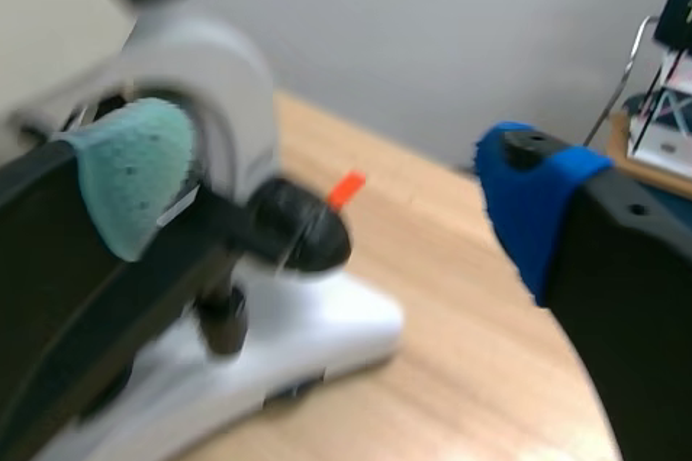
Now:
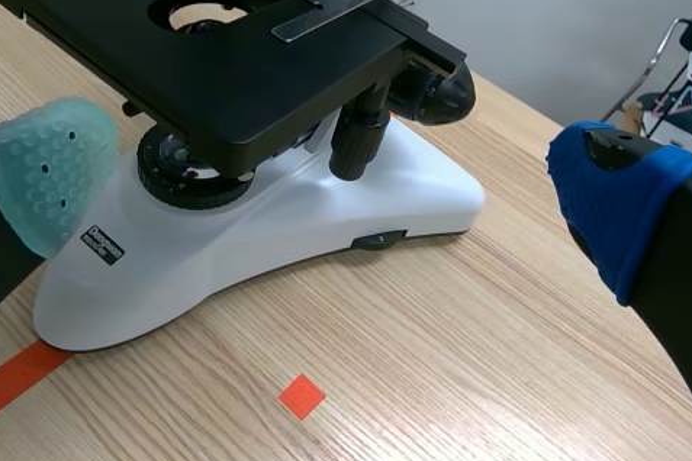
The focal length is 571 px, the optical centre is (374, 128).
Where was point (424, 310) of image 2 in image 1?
[350, 459]
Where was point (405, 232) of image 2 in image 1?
[323, 374]
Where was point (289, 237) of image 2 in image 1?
[185, 421]
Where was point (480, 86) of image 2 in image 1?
[416, 166]
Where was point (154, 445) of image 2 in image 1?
out of view
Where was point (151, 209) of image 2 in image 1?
hidden
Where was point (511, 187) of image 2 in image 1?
[448, 284]
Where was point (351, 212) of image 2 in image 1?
[252, 375]
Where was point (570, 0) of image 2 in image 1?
[536, 17]
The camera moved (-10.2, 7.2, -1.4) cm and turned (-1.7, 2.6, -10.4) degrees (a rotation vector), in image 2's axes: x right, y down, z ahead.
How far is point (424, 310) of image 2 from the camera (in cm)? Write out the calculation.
In image 1: (350, 459)
Lens distortion: small
With the camera's turn undone = (350, 459) rotated by (1.7, -2.6, 10.4) degrees = (267, 427)
Disparity in x = 267 − 424 = -157 px
Pixels from centre = 267 − 374 = -107 px
Depth = (focal length × move right − pixels from centre × move ahead) / disparity = (571 × (-10.2) − (-107) × (-1.4)) / (-157) = (-5824.2 − 149.8) / (-157) = -5974 / (-157) = 38.1 cm
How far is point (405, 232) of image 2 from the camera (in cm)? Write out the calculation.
In image 1: (323, 374)
Lens distortion: small
With the camera's turn undone = (323, 374) rotated by (1.7, -2.6, 10.4) degrees = (256, 340)
Disparity in x = 256 − 405 = -149 px
Pixels from centre = 256 − 374 = -118 px
Depth = (focal length × move right − pixels from centre × move ahead) / disparity = (571 × (-10.2) − (-118) × (-1.4)) / (-149) = (-5824.2 − 165.2) / (-149) = -5989.4 / (-149) = 40.2 cm
